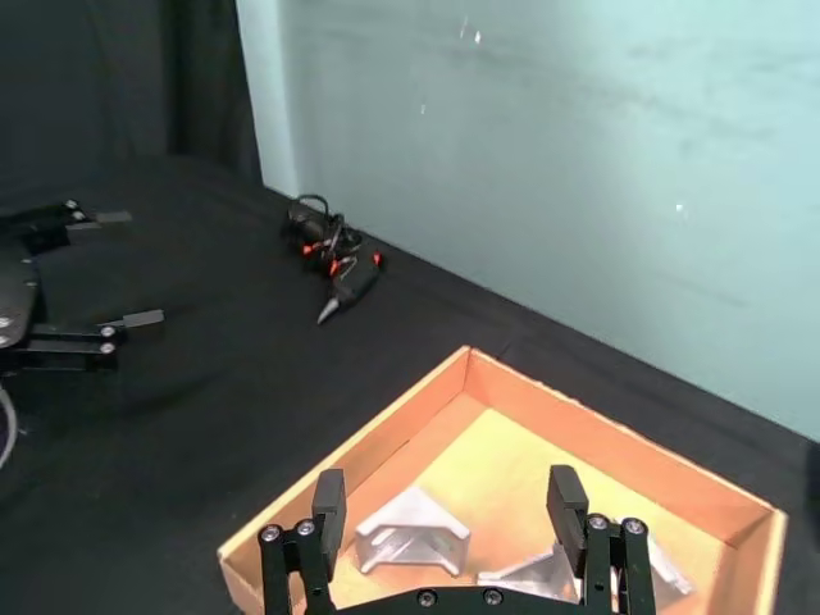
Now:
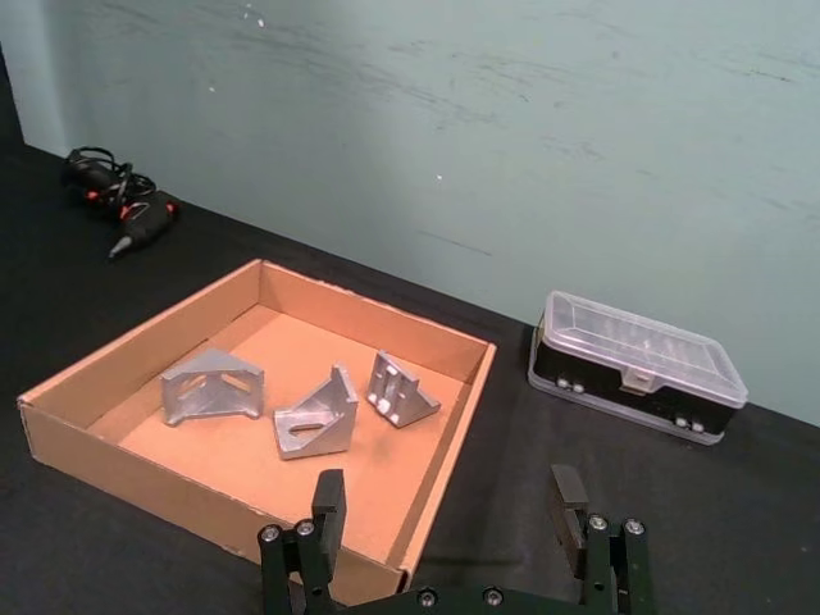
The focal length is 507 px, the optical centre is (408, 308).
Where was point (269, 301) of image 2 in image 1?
[475, 391]
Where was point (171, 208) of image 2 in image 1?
[377, 259]
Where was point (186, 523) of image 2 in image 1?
out of view
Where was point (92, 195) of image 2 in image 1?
[307, 250]
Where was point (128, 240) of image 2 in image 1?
[336, 303]
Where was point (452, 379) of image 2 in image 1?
[706, 535]
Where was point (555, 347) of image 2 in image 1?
out of view
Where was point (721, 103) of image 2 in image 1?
out of view
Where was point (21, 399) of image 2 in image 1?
[220, 552]
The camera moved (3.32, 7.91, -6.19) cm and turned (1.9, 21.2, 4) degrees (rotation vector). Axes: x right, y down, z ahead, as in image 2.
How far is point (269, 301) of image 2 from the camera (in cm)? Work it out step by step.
In image 1: (475, 391)
Lens distortion: small
Without the rotation = (475, 391) rotated by (-1.9, -21.2, -4) degrees = (291, 412)
Disparity in y = 412 − 301 = 111 px
Pixels from centre = 412 − 308 = 104 px
Depth = (focal length × move down − pixels from centre × move ahead) ÷ disparity = (507 × 7.91 − 104 × (-6.19)) ÷ 111 = (4010.37 − (-643.76)) ÷ 111 = 4654.13 ÷ 111 = 41.9 cm
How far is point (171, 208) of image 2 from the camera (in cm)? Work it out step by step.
In image 1: (377, 259)
Lens distortion: small
Without the rotation = (377, 259) rotated by (-1.9, -21.2, -4) degrees = (172, 282)
Disparity in y = 282 − 208 = 74 px
Pixels from centre = 282 − 308 = -26 px
Depth = (focal length × move down − pixels from centre × move ahead) ÷ disparity = (507 × 7.91 − (-26) × (-6.19)) ÷ 74 = (4010.37 − 160.94) ÷ 74 = 3849.43 ÷ 74 = 52.0 cm
